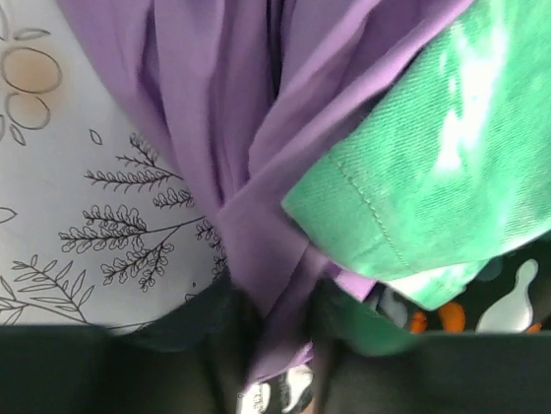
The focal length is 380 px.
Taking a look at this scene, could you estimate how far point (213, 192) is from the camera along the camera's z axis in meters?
0.117

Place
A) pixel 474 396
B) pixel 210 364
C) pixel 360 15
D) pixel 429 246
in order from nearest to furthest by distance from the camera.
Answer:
1. pixel 474 396
2. pixel 210 364
3. pixel 360 15
4. pixel 429 246

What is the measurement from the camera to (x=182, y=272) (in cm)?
13.7

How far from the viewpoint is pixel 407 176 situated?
0.097 meters

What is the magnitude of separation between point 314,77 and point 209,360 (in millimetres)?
68

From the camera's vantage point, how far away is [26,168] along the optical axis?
0.330ft

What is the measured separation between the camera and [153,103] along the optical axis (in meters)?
0.110

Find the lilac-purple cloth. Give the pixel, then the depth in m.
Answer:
[212,104], 0.107 m

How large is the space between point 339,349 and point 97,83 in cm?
9.3

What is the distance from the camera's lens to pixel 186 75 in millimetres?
104

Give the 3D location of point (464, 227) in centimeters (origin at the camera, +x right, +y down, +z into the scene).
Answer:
(5.5, 0.6, 11.0)

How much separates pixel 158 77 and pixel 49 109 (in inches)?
1.16

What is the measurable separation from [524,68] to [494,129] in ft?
0.052

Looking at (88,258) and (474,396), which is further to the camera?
(88,258)

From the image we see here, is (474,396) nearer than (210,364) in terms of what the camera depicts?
Yes

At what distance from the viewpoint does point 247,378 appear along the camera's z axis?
121mm

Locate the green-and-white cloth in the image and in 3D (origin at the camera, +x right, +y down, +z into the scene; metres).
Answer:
(458, 144), at (0.046, -0.016, 0.097)

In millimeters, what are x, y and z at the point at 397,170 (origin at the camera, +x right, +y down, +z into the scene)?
(31, -9, 96)

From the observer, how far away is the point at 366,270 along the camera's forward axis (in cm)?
11.1
